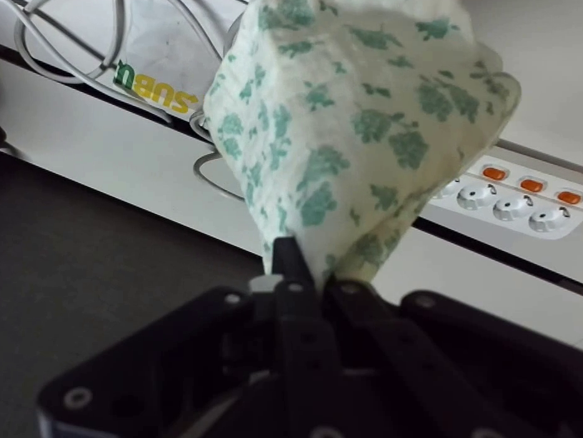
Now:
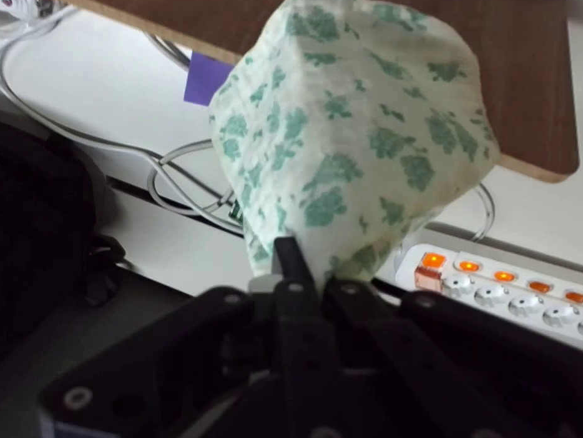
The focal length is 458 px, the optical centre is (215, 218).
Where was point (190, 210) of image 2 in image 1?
[71, 77]
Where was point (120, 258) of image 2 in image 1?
[1, 142]
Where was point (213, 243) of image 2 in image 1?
[106, 122]
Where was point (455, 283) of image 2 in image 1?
hidden
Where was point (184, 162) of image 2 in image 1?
[56, 12]
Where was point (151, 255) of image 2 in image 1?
[36, 137]
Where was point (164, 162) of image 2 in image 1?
[30, 10]
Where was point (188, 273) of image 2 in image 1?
[80, 159]
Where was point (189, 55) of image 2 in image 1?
out of view
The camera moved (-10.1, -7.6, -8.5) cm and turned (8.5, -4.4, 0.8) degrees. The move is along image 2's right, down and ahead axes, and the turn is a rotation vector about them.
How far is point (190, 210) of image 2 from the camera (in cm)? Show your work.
Same point in image 1: (71, 77)
Lens distortion: small
With the camera's turn undone = (71, 77) rotated by (-8.5, 4.4, -0.8) degrees = (111, 152)
Parallax in x = 111 - 190 = -79 px
Pixels from centre = 111 - 215 = -104 px
Depth = (focal length × move right - pixels from centre × move ahead) / parallax = (458 × (-10.1) - (-104) × (-8.5)) / (-79) = (-4625.8 - 884) / (-79) = -5509.8 / (-79) = 69.7 cm
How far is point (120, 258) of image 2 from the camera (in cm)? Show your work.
Same point in image 1: (1, 142)
Lens distortion: small
With the camera's turn undone = (1, 142) rotated by (-8.5, 4.4, -0.8) degrees = (44, 215)
Parallax in x = 44 - 120 = -76 px
Pixels from centre = 44 - 215 = -171 px
Depth = (focal length × move right - pixels from centre × move ahead) / parallax = (458 × (-10.1) - (-171) × (-8.5)) / (-76) = (-4625.8 - 1453.5) / (-76) = -6079.3 / (-76) = 80.0 cm
